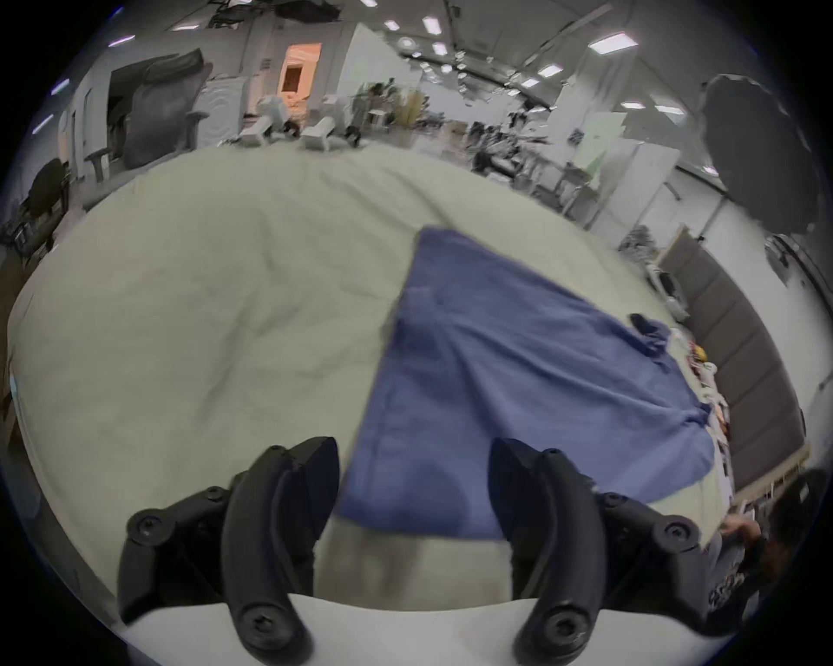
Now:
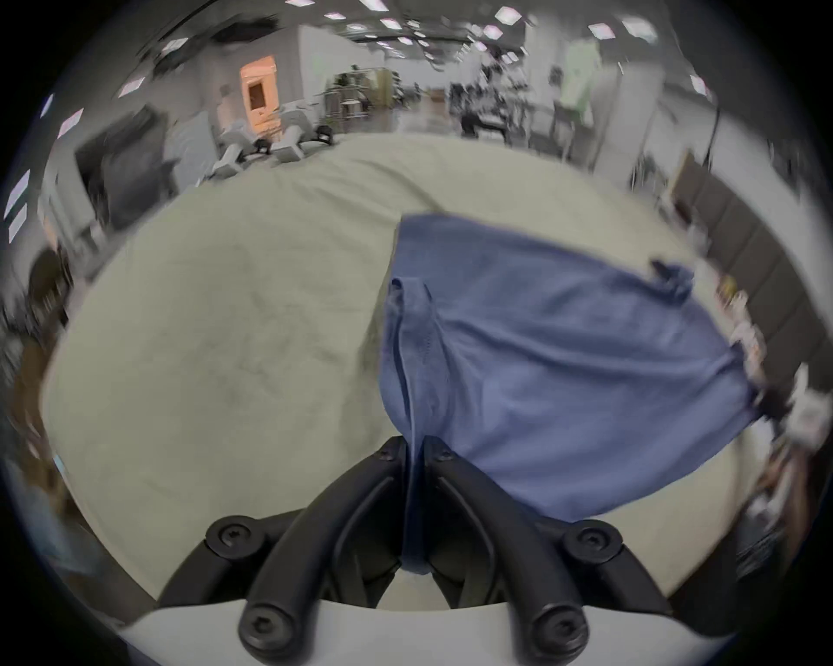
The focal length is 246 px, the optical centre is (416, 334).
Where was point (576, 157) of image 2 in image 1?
[574, 215]
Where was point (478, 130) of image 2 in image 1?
[488, 170]
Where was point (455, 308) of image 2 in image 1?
[465, 314]
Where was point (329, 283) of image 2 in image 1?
[347, 266]
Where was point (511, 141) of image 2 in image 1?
[517, 187]
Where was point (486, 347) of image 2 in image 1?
[487, 355]
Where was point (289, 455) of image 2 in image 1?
[280, 422]
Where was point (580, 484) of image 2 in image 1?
hidden
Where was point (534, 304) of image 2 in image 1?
[530, 328]
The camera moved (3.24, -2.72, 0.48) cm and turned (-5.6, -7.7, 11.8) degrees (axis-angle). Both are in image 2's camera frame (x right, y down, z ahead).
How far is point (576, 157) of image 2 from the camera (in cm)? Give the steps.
Match in image 1: (574, 215)
Lens distortion: too large to triangulate
Depth ~ 263.7 cm
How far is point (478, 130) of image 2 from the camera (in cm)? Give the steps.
Match in image 1: (488, 170)
Lens distortion: too large to triangulate
Depth ~ 271.6 cm
